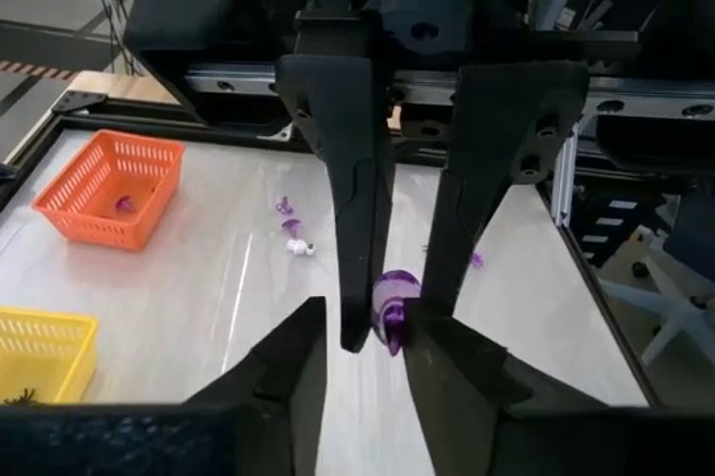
Q: Robot, how far forward along the gripper's pointing direction is the yellow basket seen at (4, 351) from your fingertips?
A: Around 22.5cm.
Q: Find the gripper displacement, left-right and up-down in the camera view, that aligns it with the yellow basket.
A: Left by 29.9cm; down by 16.4cm.
